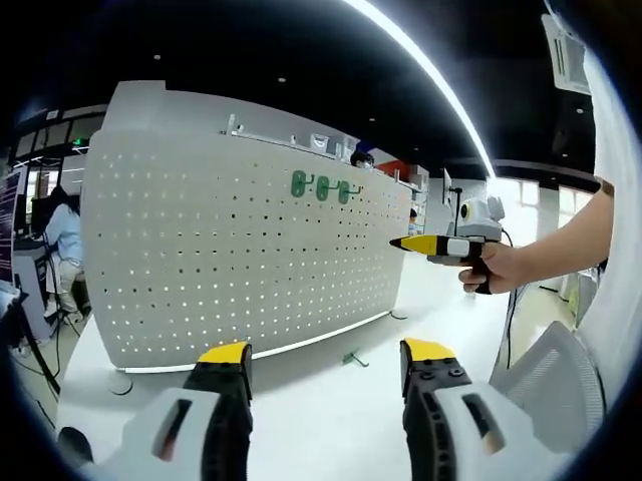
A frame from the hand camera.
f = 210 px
Between the white bench at [300, 421] and the small green hook assembly at [353, 357], the one more in the foreground is the white bench.
Measured from the camera, the white pegboard at [242, 262] is 11.9 in away.
Seen from the camera, pixel [381, 94] lies at a depth of 91.3 in.
Relative to the camera, pixel [343, 329] sits at a depth of 19.4 in.
A straight line from the white pegboard at [242, 262] to the white bench at [300, 421] would be 9.9 in long.
